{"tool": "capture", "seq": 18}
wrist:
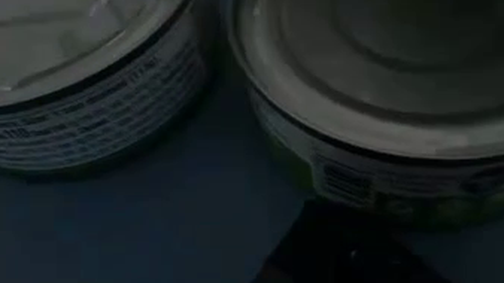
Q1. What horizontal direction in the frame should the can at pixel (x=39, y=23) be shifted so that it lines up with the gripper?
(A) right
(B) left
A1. A

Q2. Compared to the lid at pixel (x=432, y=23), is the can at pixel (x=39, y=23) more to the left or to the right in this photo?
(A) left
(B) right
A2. A

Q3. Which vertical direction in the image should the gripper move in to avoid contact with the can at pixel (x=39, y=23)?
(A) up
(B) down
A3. B

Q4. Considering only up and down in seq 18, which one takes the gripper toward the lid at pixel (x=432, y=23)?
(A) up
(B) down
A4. A

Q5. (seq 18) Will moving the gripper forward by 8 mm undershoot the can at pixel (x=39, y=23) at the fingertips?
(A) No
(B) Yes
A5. B

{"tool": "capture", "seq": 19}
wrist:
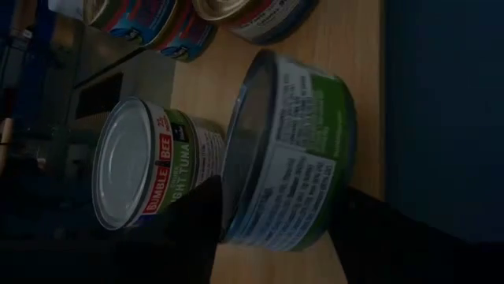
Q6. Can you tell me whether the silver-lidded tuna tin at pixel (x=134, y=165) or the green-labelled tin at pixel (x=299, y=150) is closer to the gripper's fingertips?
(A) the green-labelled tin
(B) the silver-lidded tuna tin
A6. A

